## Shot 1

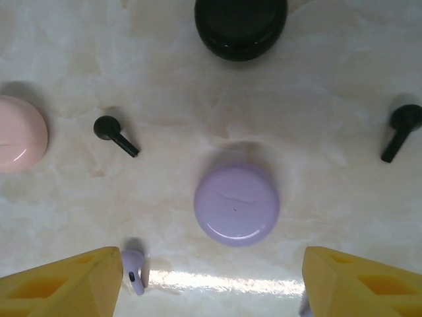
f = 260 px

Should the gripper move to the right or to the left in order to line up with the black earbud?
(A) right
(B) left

B

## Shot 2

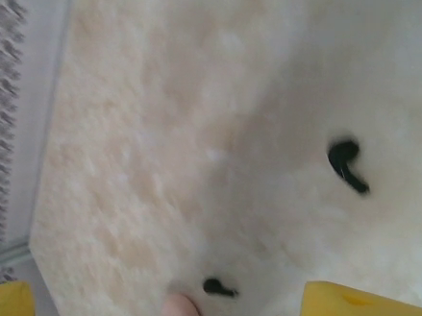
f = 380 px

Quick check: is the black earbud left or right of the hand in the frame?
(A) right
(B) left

A

